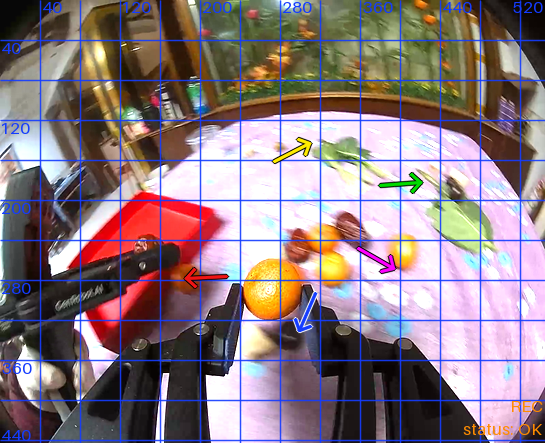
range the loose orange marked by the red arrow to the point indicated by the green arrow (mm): 379
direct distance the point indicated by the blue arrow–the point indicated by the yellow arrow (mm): 412
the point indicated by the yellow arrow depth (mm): 449
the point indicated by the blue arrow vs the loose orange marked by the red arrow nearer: point indicated by the blue arrow
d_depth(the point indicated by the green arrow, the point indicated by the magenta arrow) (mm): 85
